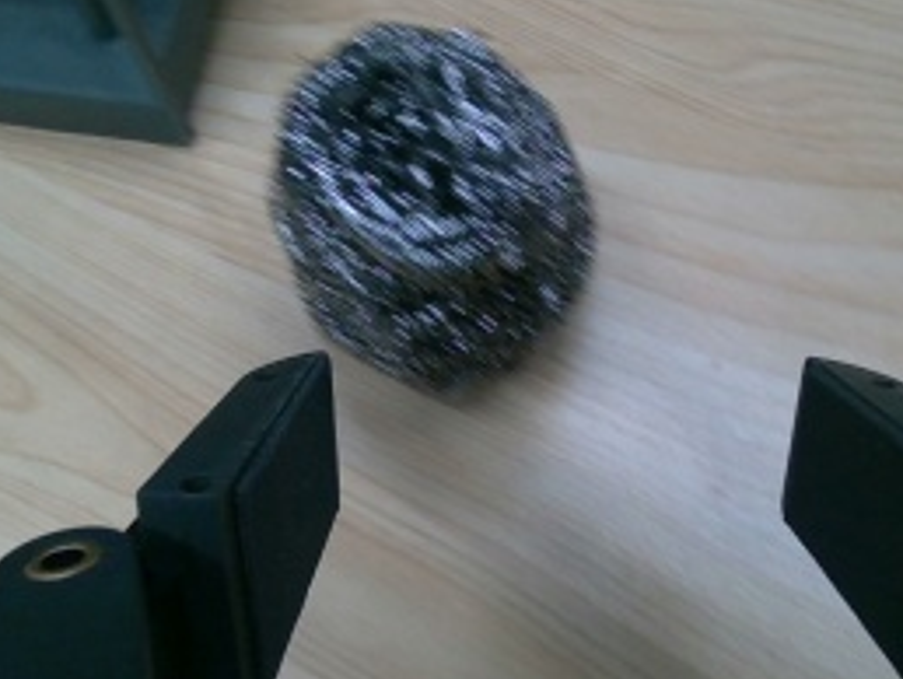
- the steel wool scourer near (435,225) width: 62 millimeters.
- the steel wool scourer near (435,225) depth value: 125 millimeters.
